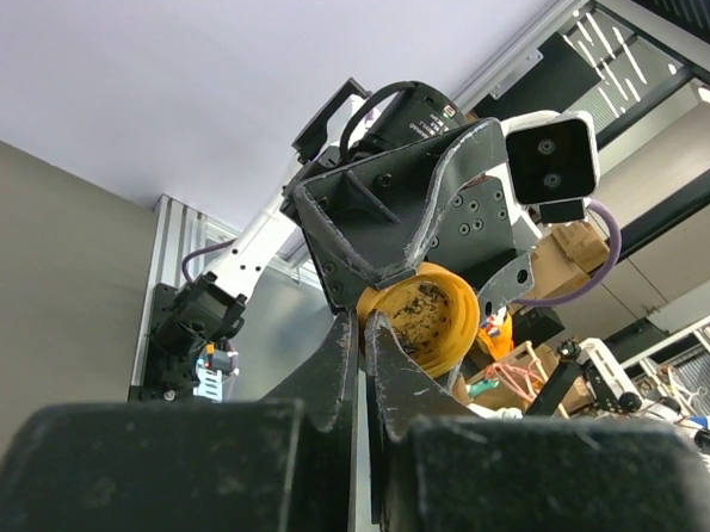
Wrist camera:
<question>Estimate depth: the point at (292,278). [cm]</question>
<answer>99.3 cm.</answer>
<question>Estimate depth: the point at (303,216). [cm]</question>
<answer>18.3 cm.</answer>
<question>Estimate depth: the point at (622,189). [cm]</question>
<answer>323.6 cm.</answer>
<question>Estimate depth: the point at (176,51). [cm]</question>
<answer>67.3 cm.</answer>
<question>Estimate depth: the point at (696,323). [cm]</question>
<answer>275.8 cm.</answer>
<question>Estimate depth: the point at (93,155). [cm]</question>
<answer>75.4 cm.</answer>
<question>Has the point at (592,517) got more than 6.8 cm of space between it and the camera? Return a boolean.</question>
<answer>False</answer>
